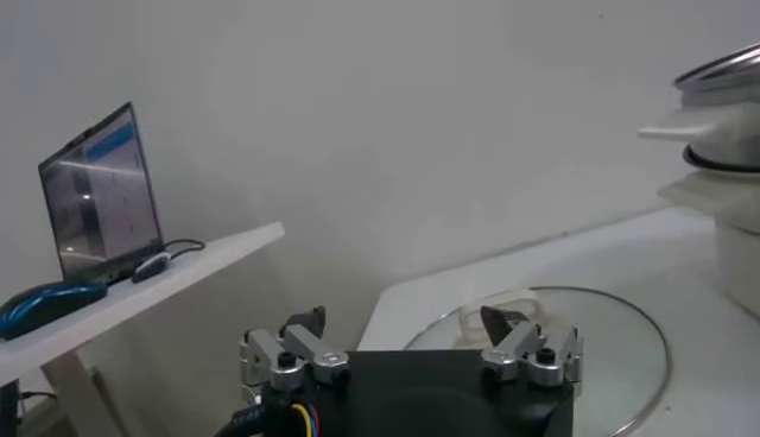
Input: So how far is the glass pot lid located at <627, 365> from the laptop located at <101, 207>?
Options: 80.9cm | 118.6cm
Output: 80.9cm
